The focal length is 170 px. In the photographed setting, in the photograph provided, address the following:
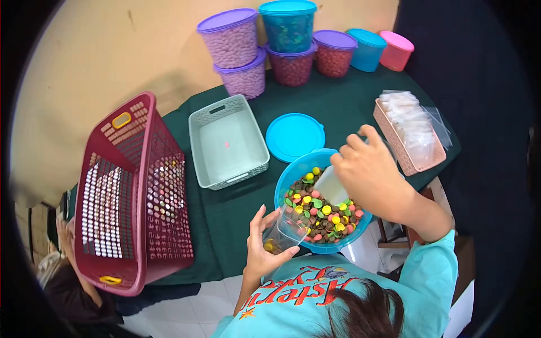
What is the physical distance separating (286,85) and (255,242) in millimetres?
610

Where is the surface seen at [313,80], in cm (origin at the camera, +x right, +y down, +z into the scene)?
(16.3, -34.9, 65.4)

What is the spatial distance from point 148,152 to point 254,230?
0.29m

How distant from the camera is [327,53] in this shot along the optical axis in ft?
2.06

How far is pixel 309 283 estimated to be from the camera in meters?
0.24

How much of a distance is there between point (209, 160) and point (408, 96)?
0.81m

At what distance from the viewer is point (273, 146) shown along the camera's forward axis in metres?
0.59

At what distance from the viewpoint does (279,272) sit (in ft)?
1.03

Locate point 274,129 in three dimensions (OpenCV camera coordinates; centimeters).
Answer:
(-0.2, -11.8, 59.8)

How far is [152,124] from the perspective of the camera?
1.148 feet

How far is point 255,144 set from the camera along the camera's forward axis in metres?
0.60

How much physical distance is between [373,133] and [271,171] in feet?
1.36

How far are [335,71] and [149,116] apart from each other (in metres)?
0.70

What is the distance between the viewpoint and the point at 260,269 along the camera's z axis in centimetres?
25.9

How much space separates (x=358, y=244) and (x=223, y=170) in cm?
113.7

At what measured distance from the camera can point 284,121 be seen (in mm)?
597

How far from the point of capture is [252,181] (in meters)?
0.56

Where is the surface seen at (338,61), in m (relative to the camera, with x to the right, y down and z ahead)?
(0.281, -0.449, 0.629)
